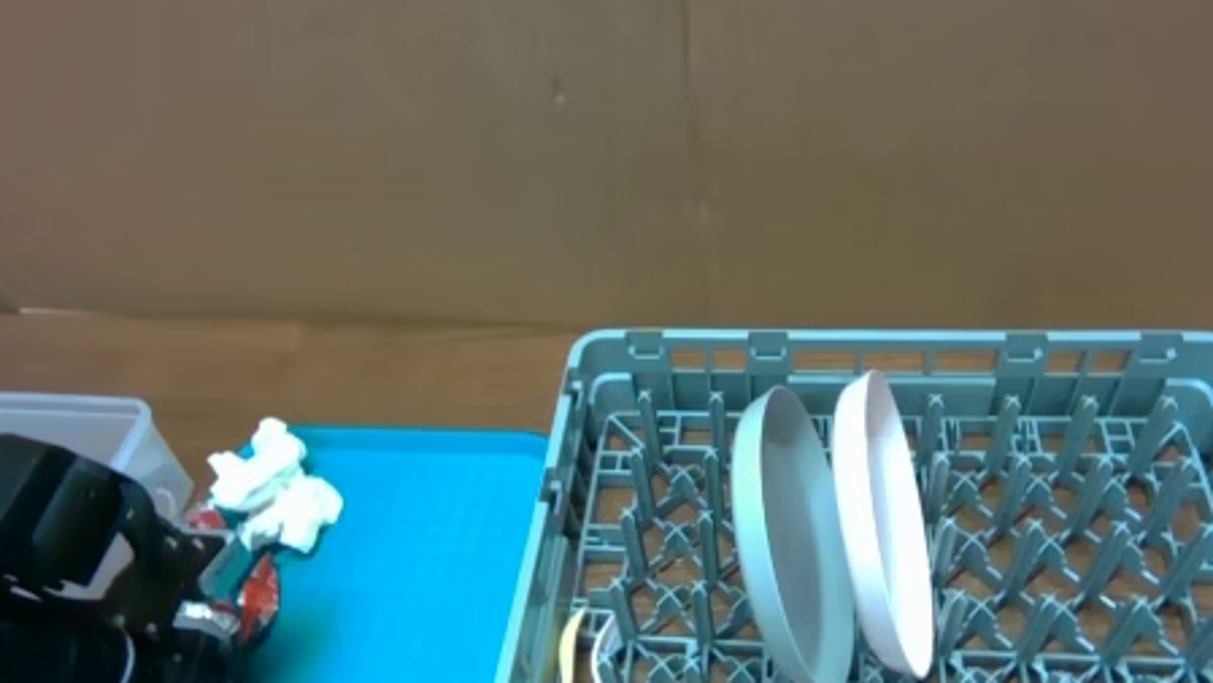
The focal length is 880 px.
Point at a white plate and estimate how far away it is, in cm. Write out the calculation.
Location: (900, 649)
Endpoints: (855, 382), (910, 674)
Apparent size = sqrt((910 - 855)^2 + (674 - 382)^2) = 297 px
True size ≈ 16.3 cm
Distance = focal length * true size / apparent size = 880 * 16.3 / 297 = 48.3 cm
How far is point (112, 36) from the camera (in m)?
0.677
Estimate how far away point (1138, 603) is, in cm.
54.8
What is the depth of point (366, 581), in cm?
67.7
